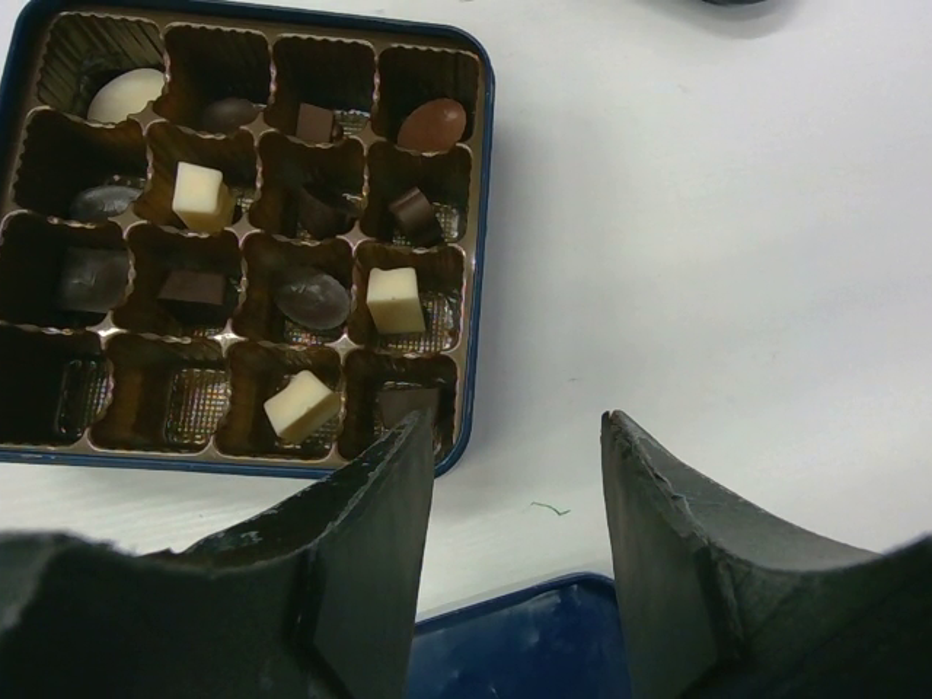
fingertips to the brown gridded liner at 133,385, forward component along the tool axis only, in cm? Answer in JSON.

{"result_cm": 6.3}

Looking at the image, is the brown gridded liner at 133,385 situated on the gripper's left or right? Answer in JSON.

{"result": "left"}

